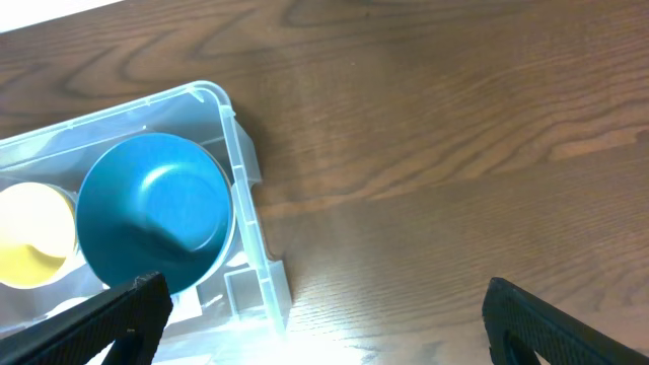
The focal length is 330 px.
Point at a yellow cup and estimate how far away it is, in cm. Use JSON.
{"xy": [39, 248], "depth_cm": 40.2}
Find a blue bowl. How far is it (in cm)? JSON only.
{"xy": [156, 217], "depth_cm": 39.5}
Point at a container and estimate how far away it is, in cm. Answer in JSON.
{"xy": [228, 318], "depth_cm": 41.3}
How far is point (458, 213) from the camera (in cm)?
39.8
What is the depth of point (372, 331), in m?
0.40
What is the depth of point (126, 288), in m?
0.08
